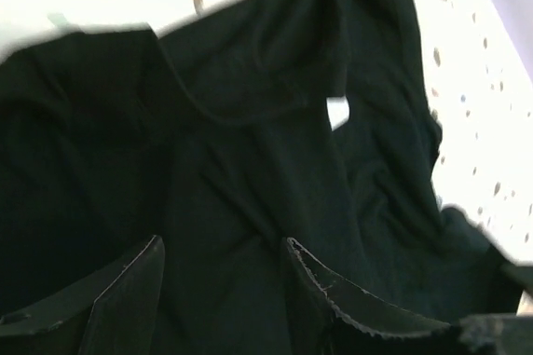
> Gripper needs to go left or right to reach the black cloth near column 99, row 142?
Relative to the end effector, the black cloth near column 99, row 142 falls on the left.
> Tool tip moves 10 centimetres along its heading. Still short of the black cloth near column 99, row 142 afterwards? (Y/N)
N
